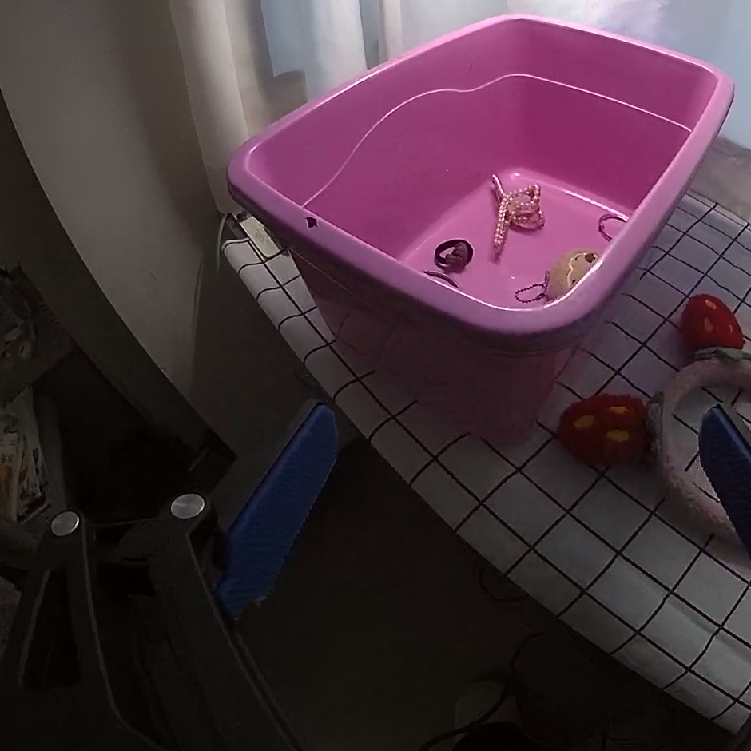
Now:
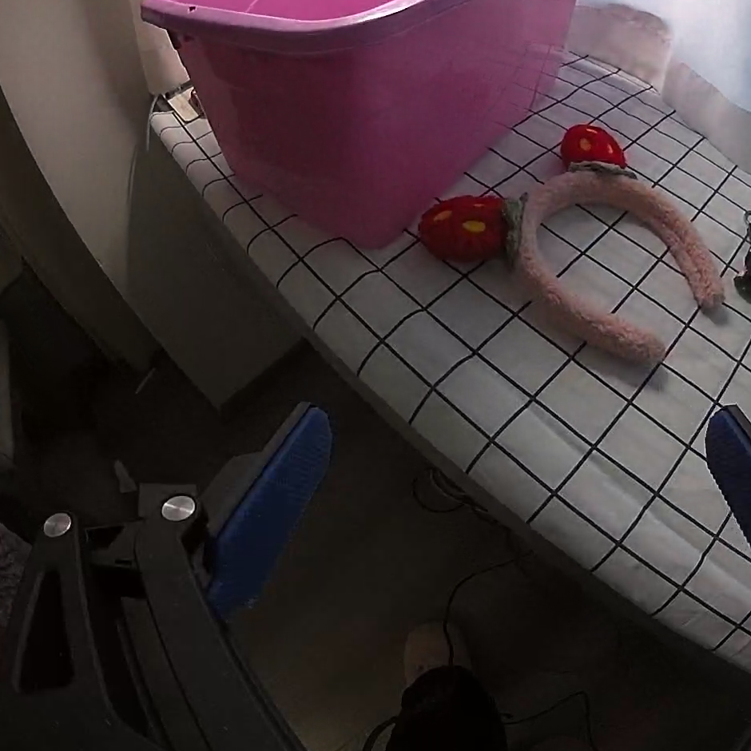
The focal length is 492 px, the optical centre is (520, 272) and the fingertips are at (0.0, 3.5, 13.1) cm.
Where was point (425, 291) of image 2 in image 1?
[566, 492]
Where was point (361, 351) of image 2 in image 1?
[510, 557]
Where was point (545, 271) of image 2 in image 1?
[686, 480]
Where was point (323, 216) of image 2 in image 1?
[452, 408]
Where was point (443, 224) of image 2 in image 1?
[587, 431]
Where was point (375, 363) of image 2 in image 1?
[525, 568]
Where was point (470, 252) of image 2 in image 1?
[613, 458]
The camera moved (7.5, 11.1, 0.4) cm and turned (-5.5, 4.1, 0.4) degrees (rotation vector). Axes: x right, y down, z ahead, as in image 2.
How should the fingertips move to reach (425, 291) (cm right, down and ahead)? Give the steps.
Match in image 1: (566, 492)
Lens distortion: too large to triangulate
Depth ≈ 33.2 cm
Right of the camera = (x - centre x) · depth / focal length = (425 - 520) · 33.2 / 492 = -6.4 cm
Down from the camera = (y - centre y) · depth / focal length = (291 - 272) · 33.2 / 492 = 1.3 cm
Offset = (right, down, depth) - fingertips = (-6.4, 1.3, 33.2) - (0.0, 3.5, 13.1) = (-6.4, -2.2, 20.1) cm
Is that point where the fingertips would close? no
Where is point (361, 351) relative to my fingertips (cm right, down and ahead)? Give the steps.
Match in image 1: (510, 557)
Lens distortion: too large to triangulate
Depth ≈ 30.1 cm
Right of the camera ≈ -10.2 cm
Down from the camera ≈ 5.1 cm
Offset = (right, down, depth) - fingertips = (-10.2, 5.1, 30.1) - (0.0, 3.5, 13.1) = (-10.2, 1.6, 17.0) cm
Is that point where the fingertips would close? no
